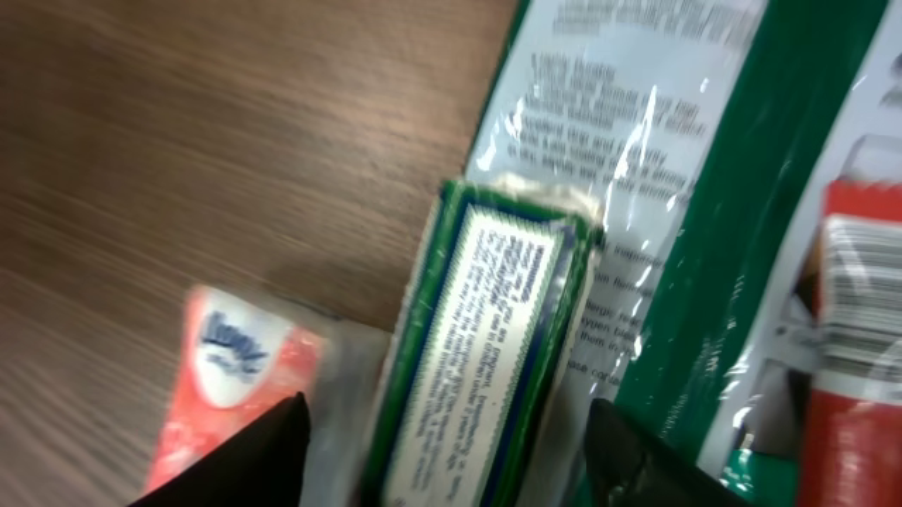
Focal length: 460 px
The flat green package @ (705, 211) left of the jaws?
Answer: no
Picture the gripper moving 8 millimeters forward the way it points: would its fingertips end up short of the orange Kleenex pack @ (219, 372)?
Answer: yes
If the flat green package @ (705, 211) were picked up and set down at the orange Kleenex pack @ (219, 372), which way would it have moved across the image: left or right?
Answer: left
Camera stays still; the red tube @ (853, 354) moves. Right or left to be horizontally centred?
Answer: left
